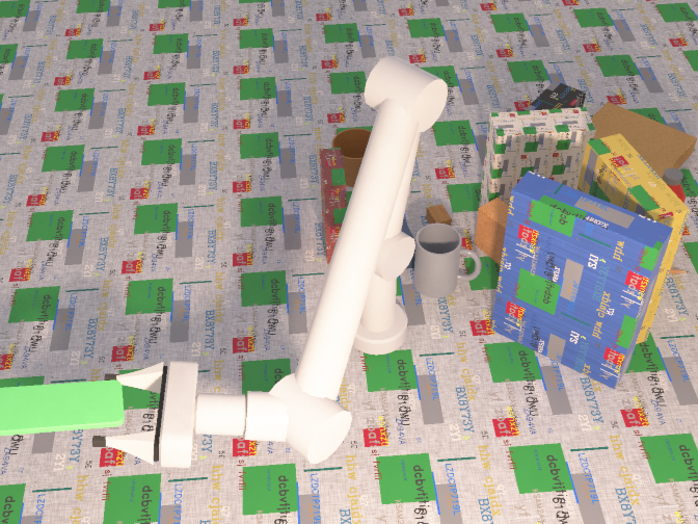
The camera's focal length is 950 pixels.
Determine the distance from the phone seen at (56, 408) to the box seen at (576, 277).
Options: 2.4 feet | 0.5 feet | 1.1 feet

2.4 feet

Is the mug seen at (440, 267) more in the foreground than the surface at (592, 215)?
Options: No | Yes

No

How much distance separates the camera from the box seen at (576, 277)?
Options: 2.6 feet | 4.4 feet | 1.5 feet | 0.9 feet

4.4 feet

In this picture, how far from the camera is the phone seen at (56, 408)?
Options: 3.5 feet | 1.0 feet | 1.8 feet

3.5 feet

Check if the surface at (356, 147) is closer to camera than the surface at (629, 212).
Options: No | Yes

No

